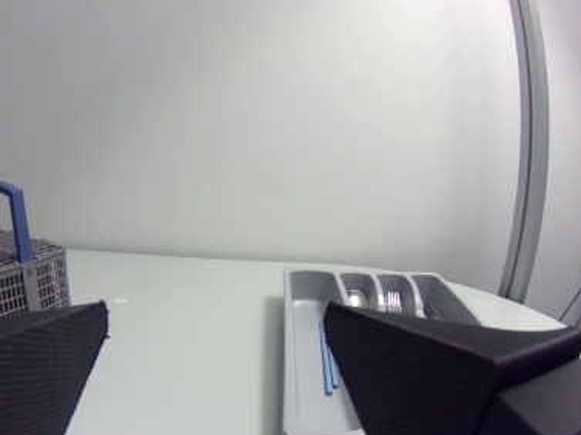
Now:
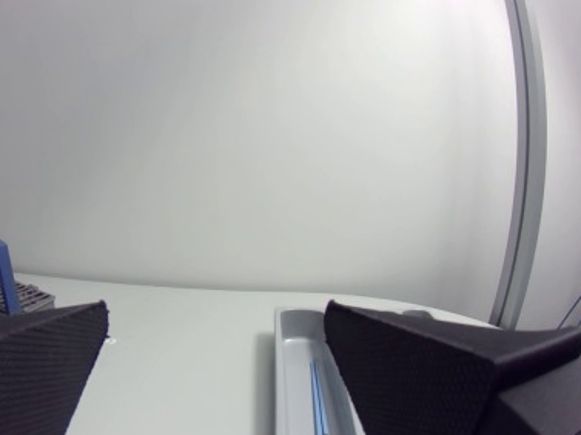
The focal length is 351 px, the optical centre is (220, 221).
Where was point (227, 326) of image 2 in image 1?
[235, 289]
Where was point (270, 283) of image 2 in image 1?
[279, 253]
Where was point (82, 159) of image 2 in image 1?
[95, 131]
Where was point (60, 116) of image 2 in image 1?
[74, 90]
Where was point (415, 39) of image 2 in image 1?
[419, 18]
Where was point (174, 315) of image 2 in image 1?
[184, 279]
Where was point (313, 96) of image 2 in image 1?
[321, 70]
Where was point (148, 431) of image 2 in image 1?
[154, 379]
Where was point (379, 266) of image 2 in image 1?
[387, 238]
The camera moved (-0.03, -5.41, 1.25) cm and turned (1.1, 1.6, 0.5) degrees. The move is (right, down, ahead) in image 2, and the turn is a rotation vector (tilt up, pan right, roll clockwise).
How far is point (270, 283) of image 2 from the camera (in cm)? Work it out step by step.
In image 1: (279, 253)
Lens distortion: small
Without the rotation = (279, 253) rotated by (-1.1, -1.6, -0.5) degrees = (269, 259)
Shift in y = 259 - 283 = -24 px
Pixels from centre = 259 - 221 = 38 px
Depth = (focal length * move down - pixels from centre * move ahead) / shift = (351 * (-5.41) - 38 * 1.25) / (-24) = (-1898.91 - 47.5) / (-24) = -1946.41 / (-24) = 81.1 cm
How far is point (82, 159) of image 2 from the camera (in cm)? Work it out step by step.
In image 1: (95, 131)
Lens distortion: too large to triangulate
Estimated depth ≈ 77.9 cm
